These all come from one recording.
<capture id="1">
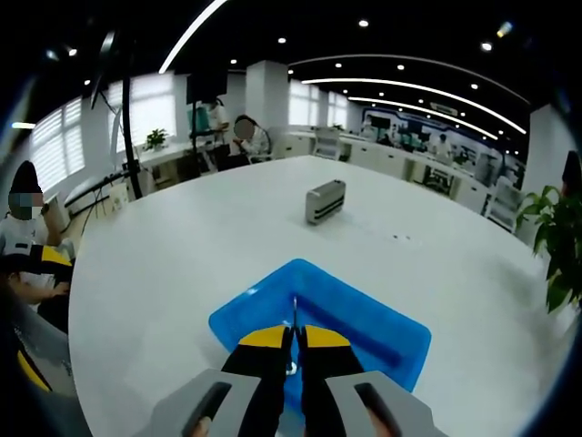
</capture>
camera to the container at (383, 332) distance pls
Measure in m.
~0.16m
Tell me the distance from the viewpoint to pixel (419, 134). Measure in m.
~3.84m
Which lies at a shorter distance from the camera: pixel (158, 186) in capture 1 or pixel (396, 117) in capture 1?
pixel (158, 186) in capture 1
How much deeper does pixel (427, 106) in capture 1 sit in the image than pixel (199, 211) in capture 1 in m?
~3.12m
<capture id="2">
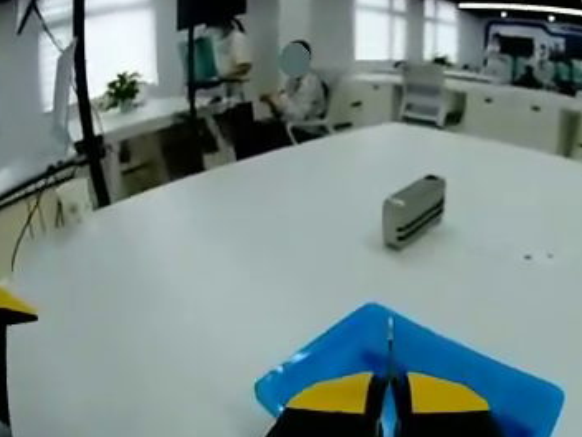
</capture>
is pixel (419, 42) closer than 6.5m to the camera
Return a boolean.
true
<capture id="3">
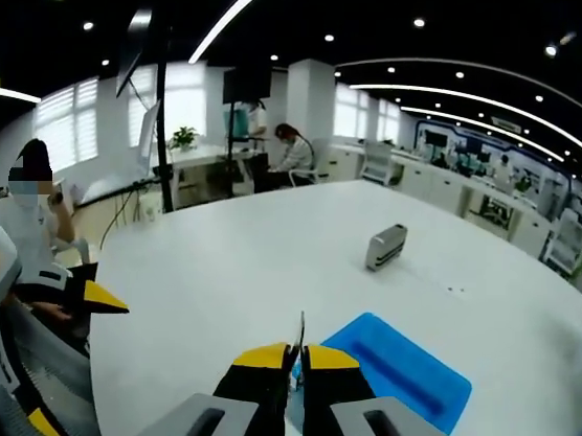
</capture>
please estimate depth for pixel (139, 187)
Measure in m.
~0.58m
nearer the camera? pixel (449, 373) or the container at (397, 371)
pixel (449, 373)
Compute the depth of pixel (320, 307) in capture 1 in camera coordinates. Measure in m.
~0.21m
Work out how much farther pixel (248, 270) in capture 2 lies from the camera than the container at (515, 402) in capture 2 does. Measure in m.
~0.25m
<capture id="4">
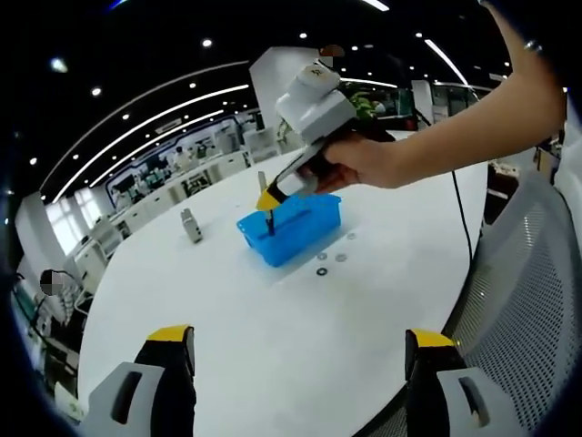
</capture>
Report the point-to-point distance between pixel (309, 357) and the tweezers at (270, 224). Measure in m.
~0.20m
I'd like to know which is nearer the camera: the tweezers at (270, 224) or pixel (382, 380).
pixel (382, 380)
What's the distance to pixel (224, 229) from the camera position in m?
~0.47m
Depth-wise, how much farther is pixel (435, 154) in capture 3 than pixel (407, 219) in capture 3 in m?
~3.67m
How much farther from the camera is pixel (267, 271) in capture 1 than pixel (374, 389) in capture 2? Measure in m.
0.18m
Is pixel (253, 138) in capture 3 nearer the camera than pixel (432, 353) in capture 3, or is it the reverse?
pixel (432, 353) in capture 3
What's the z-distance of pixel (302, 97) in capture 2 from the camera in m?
~2.23m
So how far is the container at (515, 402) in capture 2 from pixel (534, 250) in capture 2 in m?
~0.27m
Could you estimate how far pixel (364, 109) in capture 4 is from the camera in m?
~0.58m
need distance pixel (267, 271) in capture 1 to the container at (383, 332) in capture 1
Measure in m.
~0.17m
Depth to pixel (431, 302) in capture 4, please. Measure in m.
~0.18m
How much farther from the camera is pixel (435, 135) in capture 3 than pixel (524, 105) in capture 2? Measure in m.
2.21m
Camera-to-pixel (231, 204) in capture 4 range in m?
~0.60m
